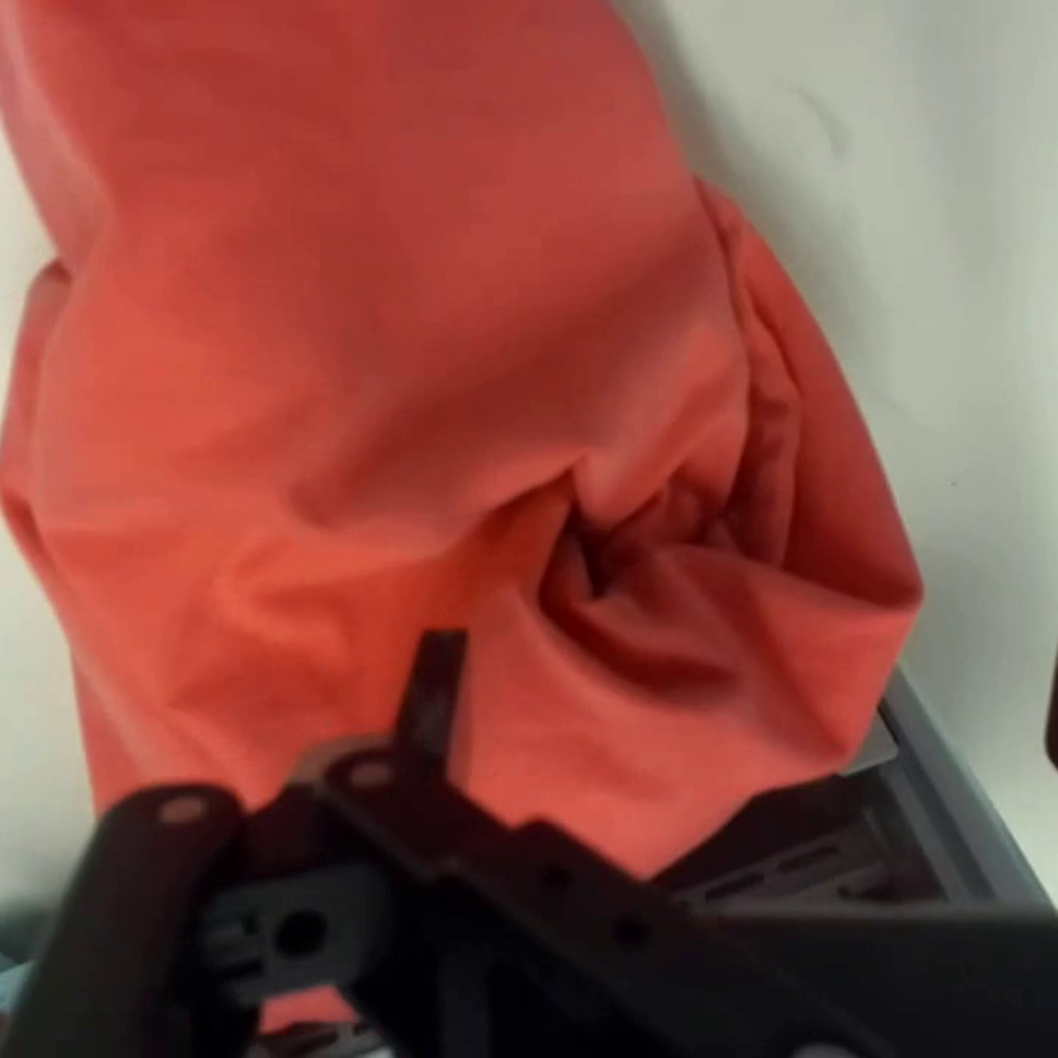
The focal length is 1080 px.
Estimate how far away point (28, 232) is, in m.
0.215
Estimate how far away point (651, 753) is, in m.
0.196
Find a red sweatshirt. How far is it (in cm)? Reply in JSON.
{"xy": [321, 338], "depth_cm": 18.4}
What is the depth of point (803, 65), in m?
0.224
